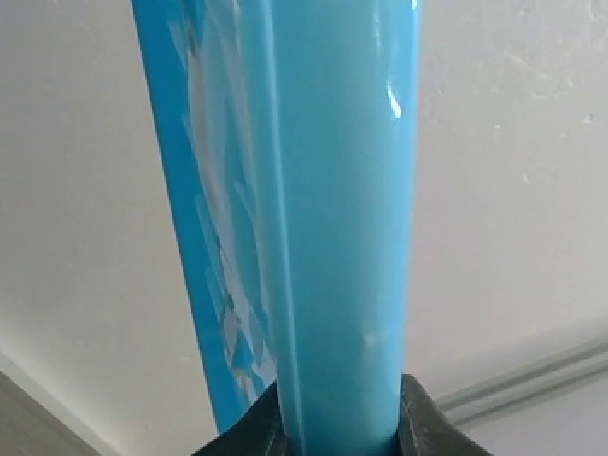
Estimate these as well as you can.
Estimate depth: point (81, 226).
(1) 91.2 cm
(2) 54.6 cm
(2) 54.6 cm
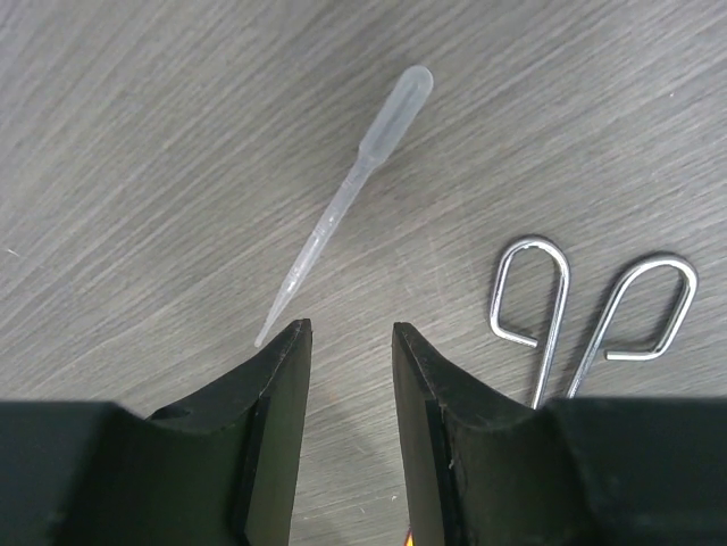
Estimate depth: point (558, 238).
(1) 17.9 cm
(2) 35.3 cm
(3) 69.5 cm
(1) 17.9 cm
